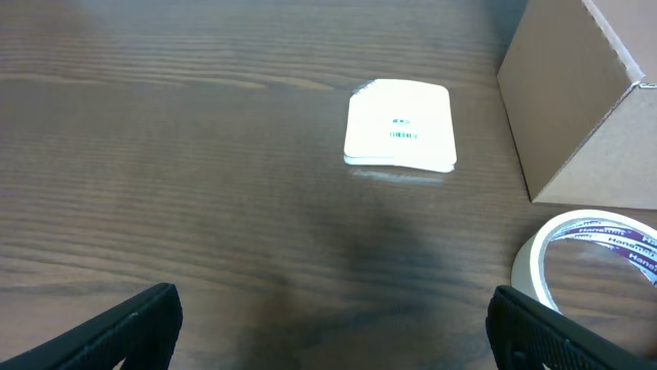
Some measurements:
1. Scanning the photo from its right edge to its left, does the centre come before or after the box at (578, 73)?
After.
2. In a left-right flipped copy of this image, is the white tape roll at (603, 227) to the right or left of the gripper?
Left.
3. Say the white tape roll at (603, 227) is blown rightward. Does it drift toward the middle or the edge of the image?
The edge.
